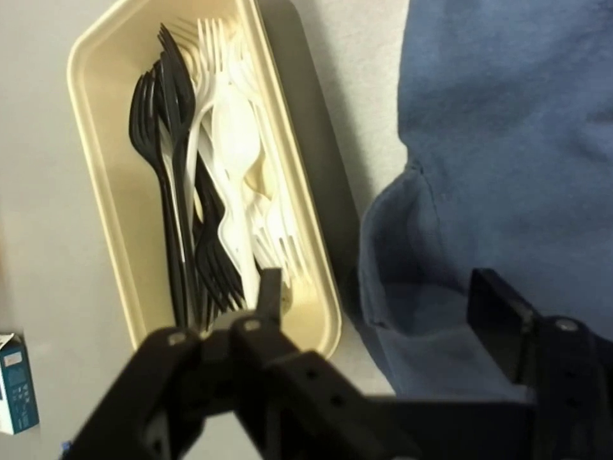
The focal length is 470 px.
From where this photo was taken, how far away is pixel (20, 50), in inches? 16.4in.
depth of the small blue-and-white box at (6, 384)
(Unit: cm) 45.0cm.
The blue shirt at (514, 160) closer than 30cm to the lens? Yes.
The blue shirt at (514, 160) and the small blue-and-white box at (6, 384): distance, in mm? 495mm.
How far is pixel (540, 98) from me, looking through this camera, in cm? 17.5cm.
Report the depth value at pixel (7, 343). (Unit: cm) 45.6cm.
